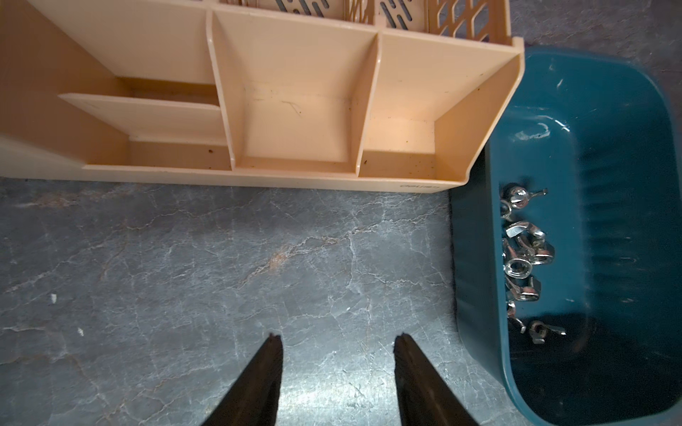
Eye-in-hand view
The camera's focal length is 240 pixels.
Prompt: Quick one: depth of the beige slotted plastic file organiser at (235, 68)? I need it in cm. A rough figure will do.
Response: 15 cm

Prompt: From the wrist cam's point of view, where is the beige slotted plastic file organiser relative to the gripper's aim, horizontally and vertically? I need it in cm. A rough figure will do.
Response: Left 6 cm, up 9 cm

